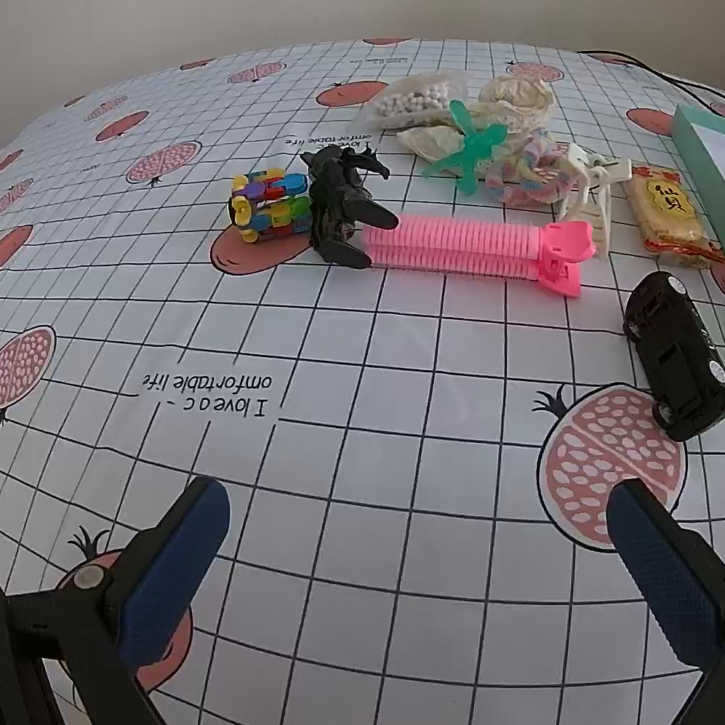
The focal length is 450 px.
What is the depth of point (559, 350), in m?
0.186
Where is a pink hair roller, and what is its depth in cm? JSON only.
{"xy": [455, 246], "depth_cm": 19.4}
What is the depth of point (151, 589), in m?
0.063
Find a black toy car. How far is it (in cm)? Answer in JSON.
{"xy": [690, 383], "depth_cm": 15.0}
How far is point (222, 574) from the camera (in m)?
0.134
